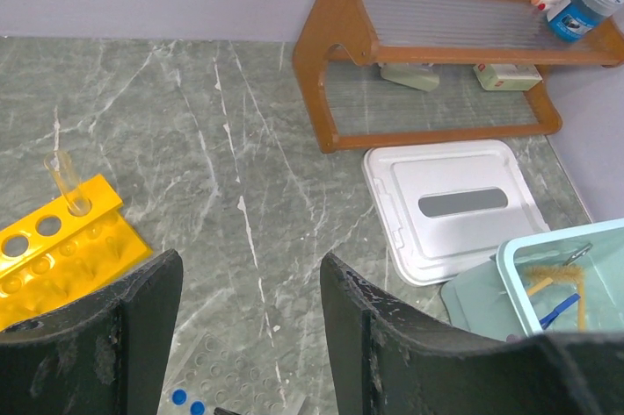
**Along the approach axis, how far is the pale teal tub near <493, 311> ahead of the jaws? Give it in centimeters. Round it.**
10 centimeters

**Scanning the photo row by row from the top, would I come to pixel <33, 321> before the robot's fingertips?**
No

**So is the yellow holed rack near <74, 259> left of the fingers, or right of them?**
Left

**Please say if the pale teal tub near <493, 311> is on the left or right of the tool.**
Right

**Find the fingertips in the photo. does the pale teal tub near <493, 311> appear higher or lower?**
Lower

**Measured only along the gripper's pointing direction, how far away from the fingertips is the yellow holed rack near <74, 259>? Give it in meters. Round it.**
0.14 meters

